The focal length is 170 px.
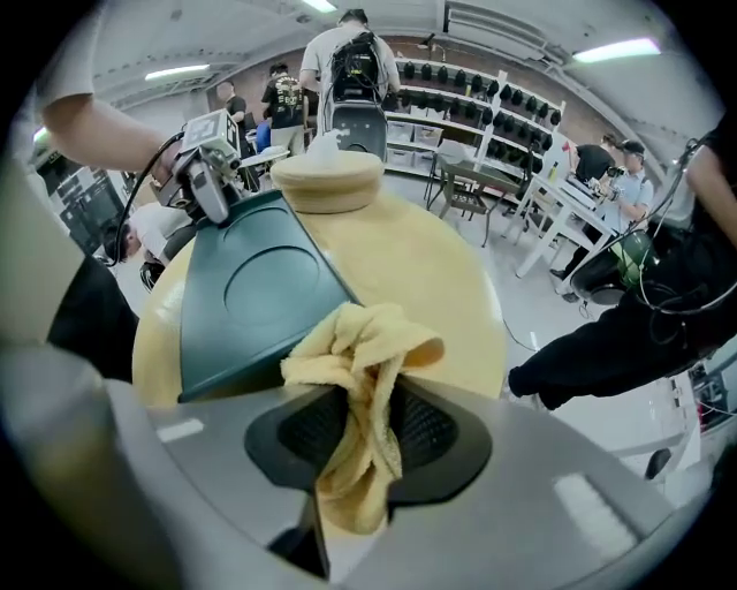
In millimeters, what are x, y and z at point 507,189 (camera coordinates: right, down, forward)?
(1039, -747, 1049)

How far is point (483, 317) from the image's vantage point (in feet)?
0.734

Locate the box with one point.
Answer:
(248, 294)

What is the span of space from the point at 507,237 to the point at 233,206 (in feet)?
8.107

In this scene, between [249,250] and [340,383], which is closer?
[340,383]

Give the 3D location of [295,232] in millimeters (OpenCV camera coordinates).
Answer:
(-89, -60, 182)

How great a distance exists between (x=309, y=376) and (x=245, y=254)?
15.4 centimetres

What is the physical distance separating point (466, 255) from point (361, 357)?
29.3 centimetres

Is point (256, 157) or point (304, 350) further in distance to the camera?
point (256, 157)

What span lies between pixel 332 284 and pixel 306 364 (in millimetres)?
72

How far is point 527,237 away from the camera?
186.5 centimetres

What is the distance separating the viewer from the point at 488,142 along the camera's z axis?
1.905m

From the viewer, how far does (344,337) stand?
0.297 feet

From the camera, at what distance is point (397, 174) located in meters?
2.740

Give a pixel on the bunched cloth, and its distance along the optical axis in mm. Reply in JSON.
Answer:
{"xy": [363, 358], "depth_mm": 87}

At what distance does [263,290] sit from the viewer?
138 mm

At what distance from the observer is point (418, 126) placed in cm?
205.7

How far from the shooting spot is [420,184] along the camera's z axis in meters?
2.510

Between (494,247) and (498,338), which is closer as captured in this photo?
(498,338)
